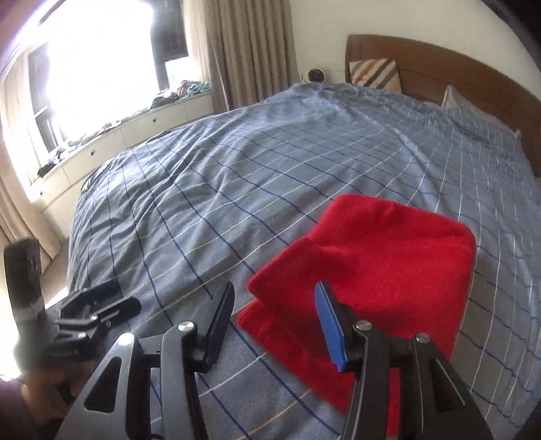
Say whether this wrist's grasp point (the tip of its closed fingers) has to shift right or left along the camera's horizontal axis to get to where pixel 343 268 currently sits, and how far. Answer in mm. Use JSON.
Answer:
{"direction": "right", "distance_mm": 64}

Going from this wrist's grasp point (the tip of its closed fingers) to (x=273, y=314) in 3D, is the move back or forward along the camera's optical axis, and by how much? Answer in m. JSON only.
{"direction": "forward", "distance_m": 0.028}

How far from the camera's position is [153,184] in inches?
14.31

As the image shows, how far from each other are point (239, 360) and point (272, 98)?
112.3 centimetres

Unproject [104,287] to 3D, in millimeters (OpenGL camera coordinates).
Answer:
(-206, -67, -188)

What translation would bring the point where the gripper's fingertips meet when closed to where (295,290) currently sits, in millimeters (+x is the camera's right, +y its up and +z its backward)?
(17, -10, -35)

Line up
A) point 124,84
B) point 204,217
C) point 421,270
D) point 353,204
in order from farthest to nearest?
point 124,84 → point 204,217 → point 353,204 → point 421,270

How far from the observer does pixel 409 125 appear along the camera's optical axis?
587mm

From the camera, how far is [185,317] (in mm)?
169

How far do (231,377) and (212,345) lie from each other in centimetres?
8.9

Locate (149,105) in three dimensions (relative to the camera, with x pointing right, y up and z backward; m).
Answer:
(-1.089, 1.136, -1.350)

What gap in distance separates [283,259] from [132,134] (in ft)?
5.729

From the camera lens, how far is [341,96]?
0.791 meters

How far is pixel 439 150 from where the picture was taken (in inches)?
16.80

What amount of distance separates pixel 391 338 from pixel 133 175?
53.4cm

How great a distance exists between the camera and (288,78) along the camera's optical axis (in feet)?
5.766

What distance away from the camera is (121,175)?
41.2 centimetres

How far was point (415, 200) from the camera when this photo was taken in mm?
266

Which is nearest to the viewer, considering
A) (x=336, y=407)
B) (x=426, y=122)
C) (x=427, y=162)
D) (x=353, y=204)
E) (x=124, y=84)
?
(x=336, y=407)

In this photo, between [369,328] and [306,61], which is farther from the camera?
[306,61]

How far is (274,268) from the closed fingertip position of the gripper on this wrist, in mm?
41

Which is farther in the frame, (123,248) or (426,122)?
(426,122)

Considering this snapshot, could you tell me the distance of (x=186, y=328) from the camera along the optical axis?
0.235 feet

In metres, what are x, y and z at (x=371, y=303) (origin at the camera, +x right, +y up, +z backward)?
(0.084, -0.059, -0.156)

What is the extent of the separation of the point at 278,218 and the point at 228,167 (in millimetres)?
169

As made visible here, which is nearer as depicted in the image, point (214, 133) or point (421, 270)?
point (421, 270)

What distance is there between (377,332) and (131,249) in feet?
0.962
